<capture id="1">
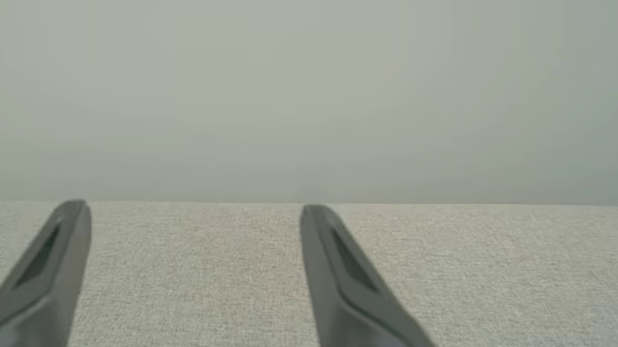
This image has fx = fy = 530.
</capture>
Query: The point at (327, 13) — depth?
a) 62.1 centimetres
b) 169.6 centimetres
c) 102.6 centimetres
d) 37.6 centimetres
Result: a
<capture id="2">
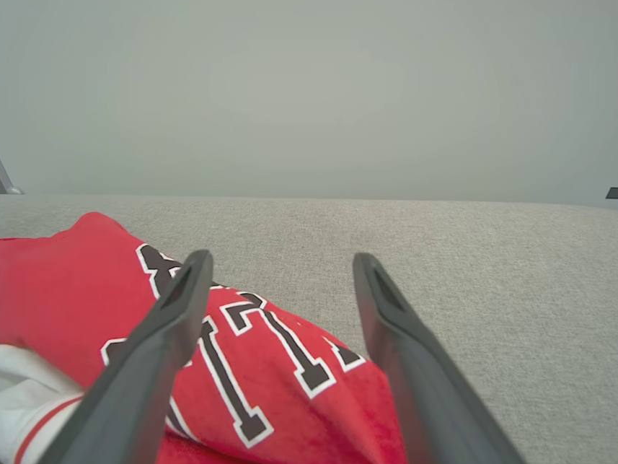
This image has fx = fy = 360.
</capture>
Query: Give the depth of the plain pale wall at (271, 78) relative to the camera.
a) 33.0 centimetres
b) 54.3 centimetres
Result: b
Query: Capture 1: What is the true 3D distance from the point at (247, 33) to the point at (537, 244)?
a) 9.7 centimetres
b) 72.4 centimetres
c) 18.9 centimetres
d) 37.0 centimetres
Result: d
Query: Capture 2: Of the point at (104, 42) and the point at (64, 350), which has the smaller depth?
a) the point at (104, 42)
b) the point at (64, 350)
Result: b
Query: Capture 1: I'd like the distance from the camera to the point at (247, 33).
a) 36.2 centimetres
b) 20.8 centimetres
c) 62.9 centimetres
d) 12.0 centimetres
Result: c
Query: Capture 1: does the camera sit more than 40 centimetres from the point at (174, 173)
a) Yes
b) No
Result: a
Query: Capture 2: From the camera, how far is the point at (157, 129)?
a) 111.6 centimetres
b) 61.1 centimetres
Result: b
